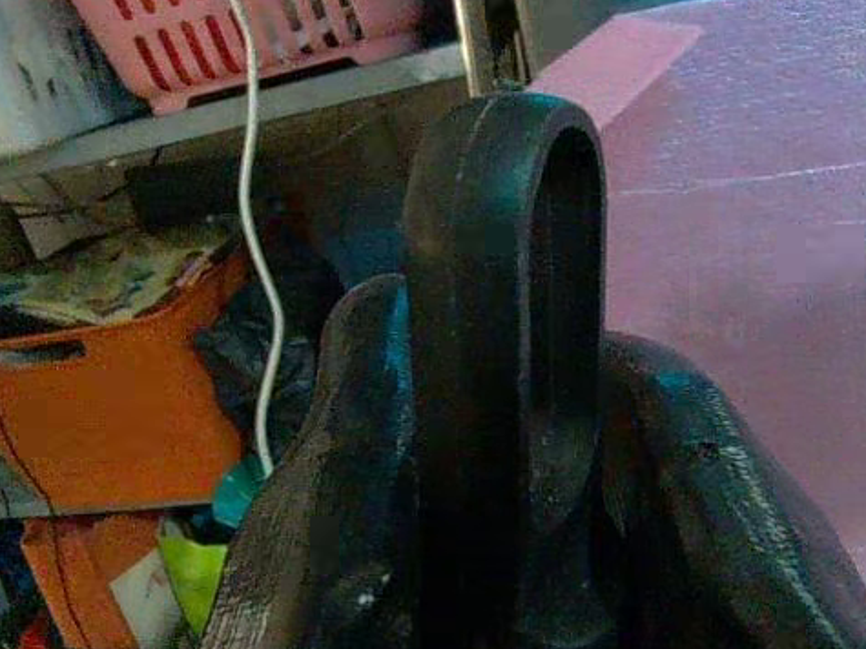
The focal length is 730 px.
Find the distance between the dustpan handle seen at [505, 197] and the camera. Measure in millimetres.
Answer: around 60 mm
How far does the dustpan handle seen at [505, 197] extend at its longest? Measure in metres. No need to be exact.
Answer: around 0.05 m
